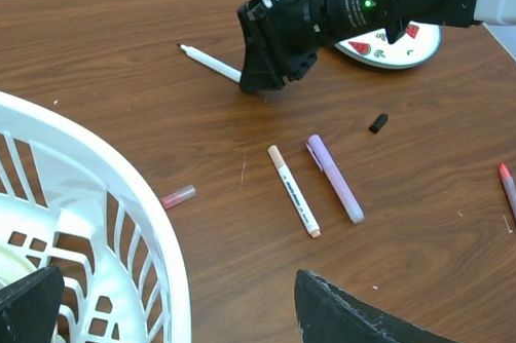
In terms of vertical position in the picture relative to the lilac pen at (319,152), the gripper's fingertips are further down.
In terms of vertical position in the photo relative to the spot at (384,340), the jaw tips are further up.
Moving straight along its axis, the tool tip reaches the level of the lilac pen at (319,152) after 29.1 centimetres.
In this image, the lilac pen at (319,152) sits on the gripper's right.
